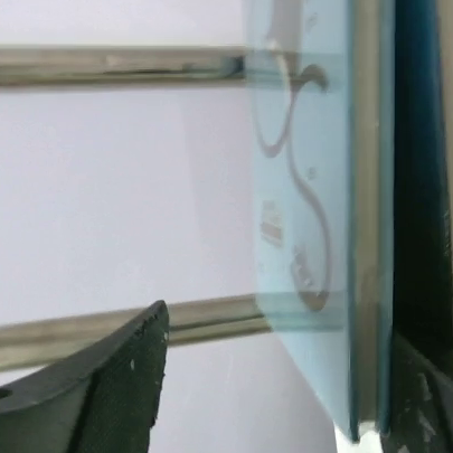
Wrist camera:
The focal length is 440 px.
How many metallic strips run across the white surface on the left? Two
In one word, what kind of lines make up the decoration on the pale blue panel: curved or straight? Curved
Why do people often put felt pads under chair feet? To avoid scratching the floor
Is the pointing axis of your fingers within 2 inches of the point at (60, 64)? no
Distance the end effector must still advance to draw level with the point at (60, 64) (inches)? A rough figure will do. 6 inches
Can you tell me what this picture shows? A close-up, tilted view of white surfaces with metallic strips beside a pale blue panel with a swirling design, with dark gripper fingers at the bottom.
